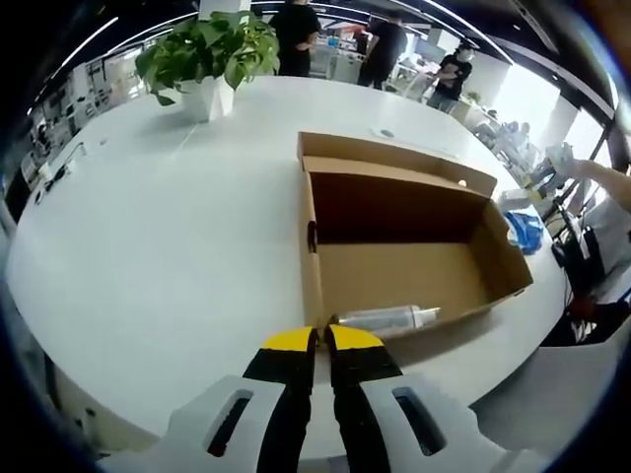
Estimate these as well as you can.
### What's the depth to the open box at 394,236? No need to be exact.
It's about 0.28 meters away.

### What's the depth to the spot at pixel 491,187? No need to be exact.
It's about 0.25 meters away.

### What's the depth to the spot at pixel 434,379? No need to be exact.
It's about 0.17 meters away.

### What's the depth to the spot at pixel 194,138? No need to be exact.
It's about 0.36 meters away.

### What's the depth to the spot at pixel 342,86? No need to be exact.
It's about 0.76 meters away.

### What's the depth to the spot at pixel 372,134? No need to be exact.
It's about 0.47 meters away.

